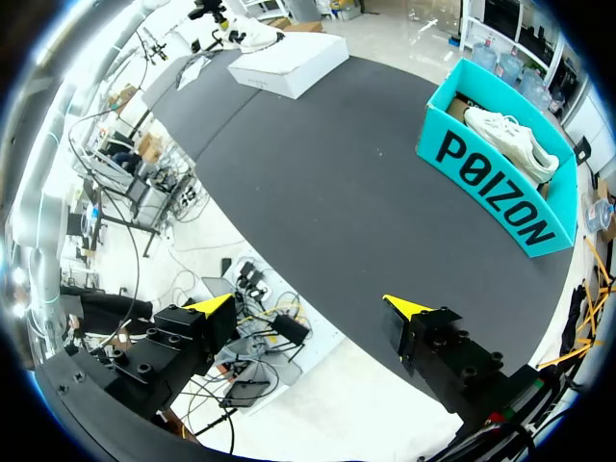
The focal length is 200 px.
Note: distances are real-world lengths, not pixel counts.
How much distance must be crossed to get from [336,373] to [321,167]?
1161mm

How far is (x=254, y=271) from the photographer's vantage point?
1131mm

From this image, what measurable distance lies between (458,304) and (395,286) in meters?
0.15

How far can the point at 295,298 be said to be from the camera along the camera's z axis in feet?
3.49

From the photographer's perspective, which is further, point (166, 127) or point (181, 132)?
point (166, 127)

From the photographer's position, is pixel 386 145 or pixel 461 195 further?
pixel 386 145

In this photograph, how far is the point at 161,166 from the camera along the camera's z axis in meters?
1.86

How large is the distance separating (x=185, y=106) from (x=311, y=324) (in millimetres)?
1370

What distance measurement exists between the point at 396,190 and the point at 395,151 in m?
0.10

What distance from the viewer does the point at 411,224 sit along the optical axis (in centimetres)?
37.4

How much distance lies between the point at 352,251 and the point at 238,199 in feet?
1.05

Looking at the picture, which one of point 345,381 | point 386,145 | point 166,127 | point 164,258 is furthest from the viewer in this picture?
point 164,258

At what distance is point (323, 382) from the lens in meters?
1.00

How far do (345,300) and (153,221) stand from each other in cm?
209.1

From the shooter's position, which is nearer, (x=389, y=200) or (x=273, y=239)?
(x=389, y=200)

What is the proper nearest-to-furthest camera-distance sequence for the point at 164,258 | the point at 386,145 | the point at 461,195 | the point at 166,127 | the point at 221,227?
the point at 461,195, the point at 386,145, the point at 166,127, the point at 221,227, the point at 164,258

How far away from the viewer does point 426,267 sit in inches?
13.65

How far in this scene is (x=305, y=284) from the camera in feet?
1.35

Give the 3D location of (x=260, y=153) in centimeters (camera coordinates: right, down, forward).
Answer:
(-13.7, -20.4, 52.7)

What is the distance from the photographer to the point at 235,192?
0.52 m

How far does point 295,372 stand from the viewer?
35.25 inches

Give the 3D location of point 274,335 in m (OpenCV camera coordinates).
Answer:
(-0.199, 0.615, 1.032)

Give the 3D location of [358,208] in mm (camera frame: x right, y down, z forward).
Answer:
(101, -39, 414)
